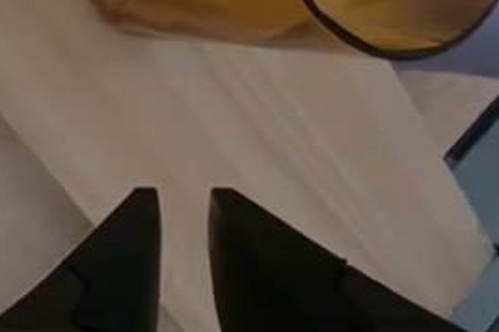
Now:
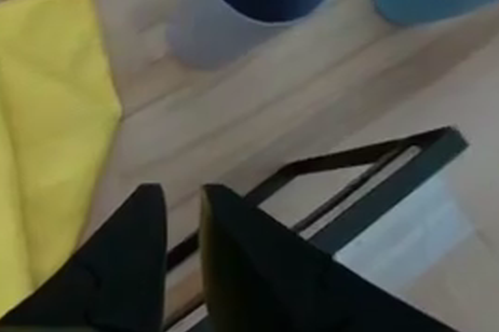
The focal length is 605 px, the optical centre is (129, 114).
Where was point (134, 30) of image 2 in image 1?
out of view
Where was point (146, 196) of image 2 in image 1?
on the gripper
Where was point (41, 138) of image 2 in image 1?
out of view
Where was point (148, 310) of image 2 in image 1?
on the gripper
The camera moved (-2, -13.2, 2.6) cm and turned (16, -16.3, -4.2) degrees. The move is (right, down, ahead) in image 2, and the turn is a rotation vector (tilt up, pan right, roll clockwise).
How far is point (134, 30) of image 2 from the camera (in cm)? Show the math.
In image 1: out of view, so can't triangulate
Depth by eye ≈ 44.0 cm
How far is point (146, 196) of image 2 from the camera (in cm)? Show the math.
In image 1: it moves with the camera, so can't triangulate
Depth by eye ≈ 10.0 cm
